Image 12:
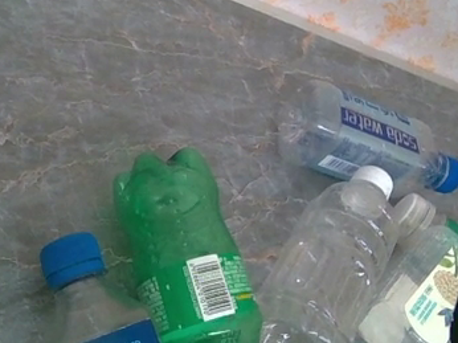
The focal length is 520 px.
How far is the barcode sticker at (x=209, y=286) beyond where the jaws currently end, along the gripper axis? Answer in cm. 13.0 cm
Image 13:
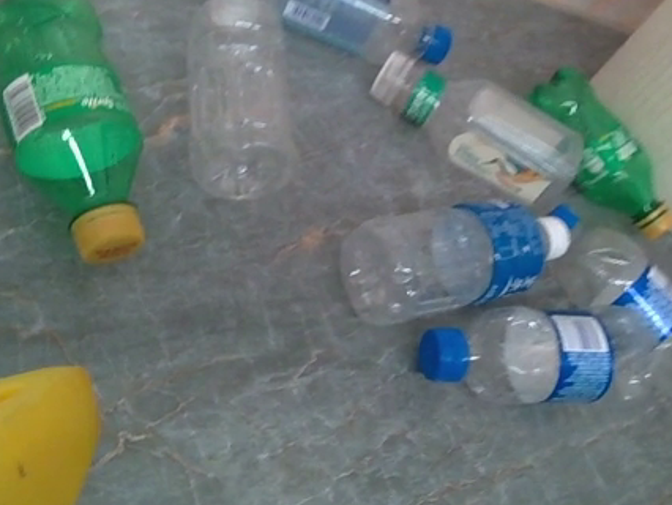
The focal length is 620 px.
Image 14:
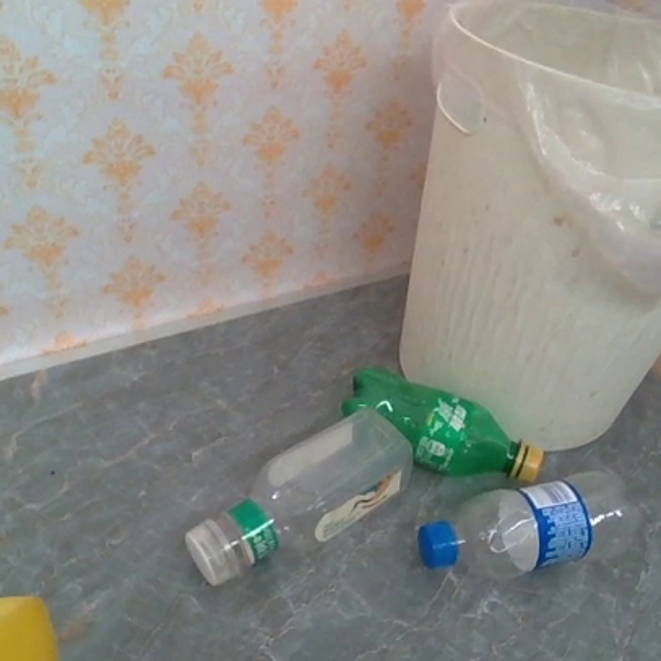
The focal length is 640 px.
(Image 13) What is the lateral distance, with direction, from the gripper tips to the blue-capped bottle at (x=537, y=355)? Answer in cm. 8.2 cm to the right
